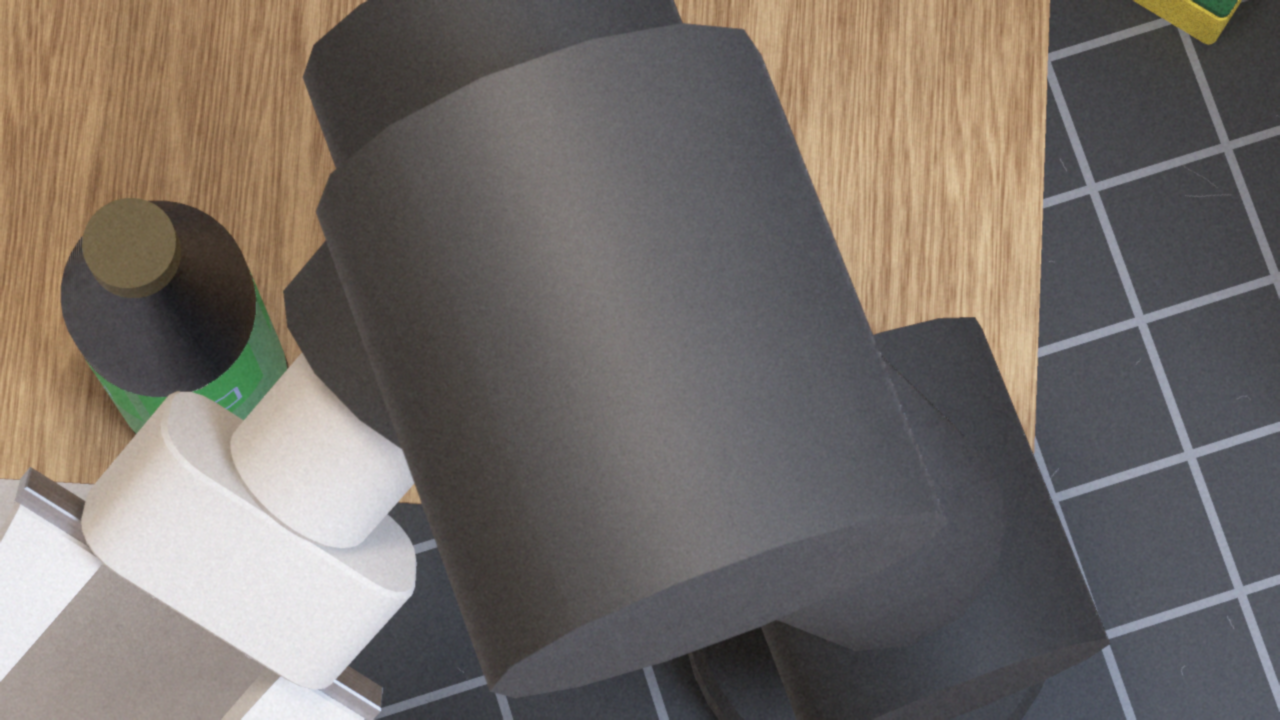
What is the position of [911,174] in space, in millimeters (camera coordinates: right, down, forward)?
(104, -71, 1320)

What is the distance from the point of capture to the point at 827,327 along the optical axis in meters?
0.718

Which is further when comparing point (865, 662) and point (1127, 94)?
point (1127, 94)

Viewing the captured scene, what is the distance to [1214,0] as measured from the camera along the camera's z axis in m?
1.299

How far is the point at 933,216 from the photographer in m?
1.316

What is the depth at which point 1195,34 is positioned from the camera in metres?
1.330

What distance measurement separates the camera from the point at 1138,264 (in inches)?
51.74

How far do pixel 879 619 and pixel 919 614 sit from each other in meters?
0.034

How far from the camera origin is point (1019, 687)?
115.3 centimetres

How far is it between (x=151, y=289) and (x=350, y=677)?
157mm

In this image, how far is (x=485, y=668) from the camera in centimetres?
73.1

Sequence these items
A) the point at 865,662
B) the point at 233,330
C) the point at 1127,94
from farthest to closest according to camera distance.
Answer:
1. the point at 1127,94
2. the point at 233,330
3. the point at 865,662

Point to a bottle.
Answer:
(168, 310)

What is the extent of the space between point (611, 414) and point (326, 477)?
0.932 feet

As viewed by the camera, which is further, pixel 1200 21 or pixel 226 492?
pixel 1200 21

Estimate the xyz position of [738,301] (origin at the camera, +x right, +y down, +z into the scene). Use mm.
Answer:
(20, -12, 706)

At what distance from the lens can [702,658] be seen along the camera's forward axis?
1.242 metres

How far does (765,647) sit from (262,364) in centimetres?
20.7
